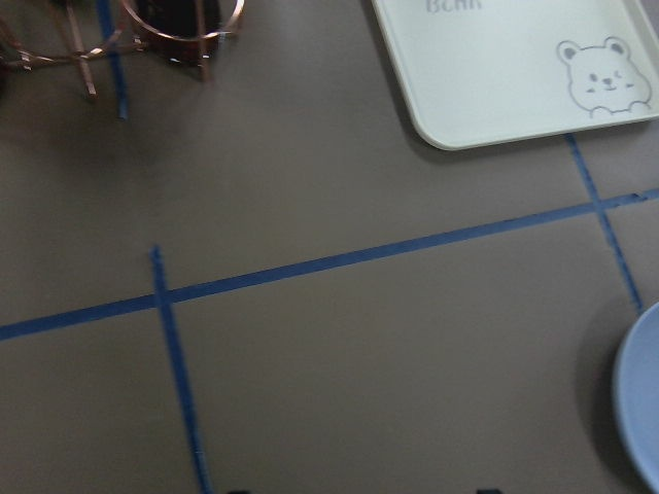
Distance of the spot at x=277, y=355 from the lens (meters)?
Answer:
0.358 meters
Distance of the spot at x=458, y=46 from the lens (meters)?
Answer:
0.464 meters
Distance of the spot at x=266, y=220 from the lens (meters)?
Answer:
0.382 meters
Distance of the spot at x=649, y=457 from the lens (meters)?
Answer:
0.384 meters
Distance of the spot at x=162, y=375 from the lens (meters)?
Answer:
0.338 meters
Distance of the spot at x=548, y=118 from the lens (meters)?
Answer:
0.463 meters
